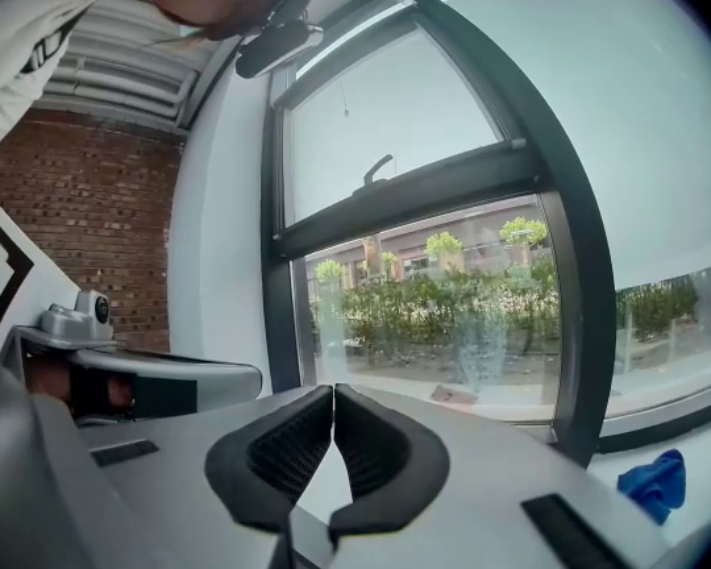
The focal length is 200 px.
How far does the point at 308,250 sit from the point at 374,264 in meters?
0.257

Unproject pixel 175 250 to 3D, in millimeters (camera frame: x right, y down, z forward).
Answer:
(-1034, -196, 879)

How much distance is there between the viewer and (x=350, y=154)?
1.986ft

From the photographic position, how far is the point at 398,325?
58.1 cm

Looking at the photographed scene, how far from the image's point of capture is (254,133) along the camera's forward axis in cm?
74.2

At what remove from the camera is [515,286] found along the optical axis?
40.9cm

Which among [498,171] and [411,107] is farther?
[411,107]

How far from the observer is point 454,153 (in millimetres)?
429

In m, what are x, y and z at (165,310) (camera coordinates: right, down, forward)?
(-1.411, 0.197, 1.099)

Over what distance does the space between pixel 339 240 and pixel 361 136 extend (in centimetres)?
37.0

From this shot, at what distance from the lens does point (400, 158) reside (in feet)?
1.670

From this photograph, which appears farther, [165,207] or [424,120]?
[165,207]

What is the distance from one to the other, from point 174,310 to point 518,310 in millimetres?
1513

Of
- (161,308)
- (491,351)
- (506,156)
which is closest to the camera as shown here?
(506,156)

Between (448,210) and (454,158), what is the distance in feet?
0.416

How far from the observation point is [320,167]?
68.4 centimetres

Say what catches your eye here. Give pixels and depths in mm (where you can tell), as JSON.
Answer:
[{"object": "green hedge", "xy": [444, 302], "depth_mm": 508}, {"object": "red brick wall", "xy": [75, 203]}]

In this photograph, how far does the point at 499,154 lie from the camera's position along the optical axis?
13.44 inches
